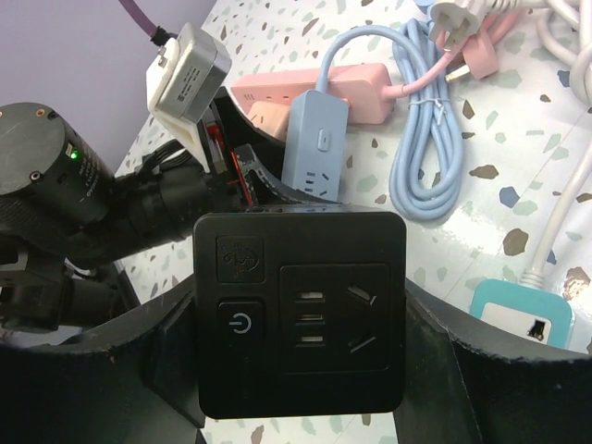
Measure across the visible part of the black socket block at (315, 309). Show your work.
Real size ≈ 5.8 cm
Edge pixels: (196, 314), (404, 307)
Size in pixels = sqrt((404 - 196)^2 + (314 - 307)^2) = 208 px
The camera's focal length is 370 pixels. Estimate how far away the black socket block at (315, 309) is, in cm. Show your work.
Depth = focal length * real size / size in pixels = 370 * 5.8 / 208 = 10.3 cm
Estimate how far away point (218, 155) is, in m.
0.230
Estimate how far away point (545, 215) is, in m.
0.233
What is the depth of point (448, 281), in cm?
25.8
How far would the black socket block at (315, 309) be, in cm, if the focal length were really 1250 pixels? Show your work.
Depth = focal length * real size / size in pixels = 1250 * 5.8 / 208 = 34.9 cm
